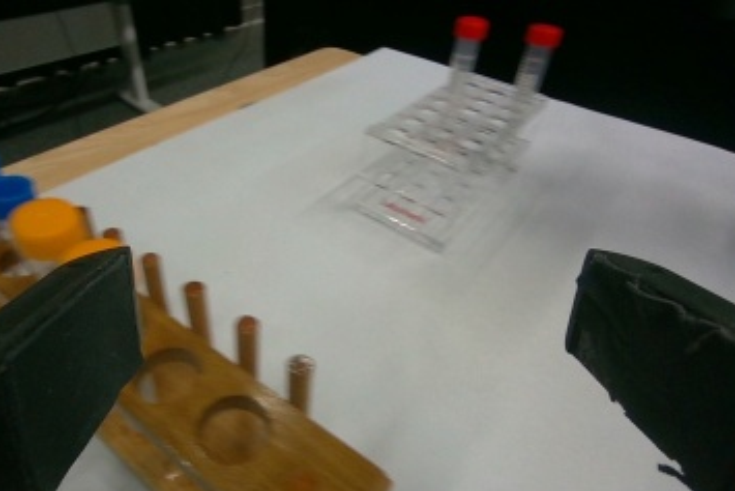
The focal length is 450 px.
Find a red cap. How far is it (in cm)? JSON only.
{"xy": [471, 25], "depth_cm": 33.8}
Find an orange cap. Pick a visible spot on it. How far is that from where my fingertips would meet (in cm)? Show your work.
Where the fingertips would meet: at (351, 275), depth ≈ 11.2 cm
Orange cap: at (46, 222), depth ≈ 14.7 cm
Ahead = object depth − fingertip depth = 14.7 − 11.2 = 3.5 cm
Right of the fingertips ≈ -9.7 cm
Down from the fingertips ≈ -1.5 cm
Total distance = √(ahead² + right² + down²) = √(3.5² + (-9.7)² + (-1.5)²) = 10.4 cm
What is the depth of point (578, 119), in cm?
50.8
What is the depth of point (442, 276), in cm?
31.4
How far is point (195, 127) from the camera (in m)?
0.495
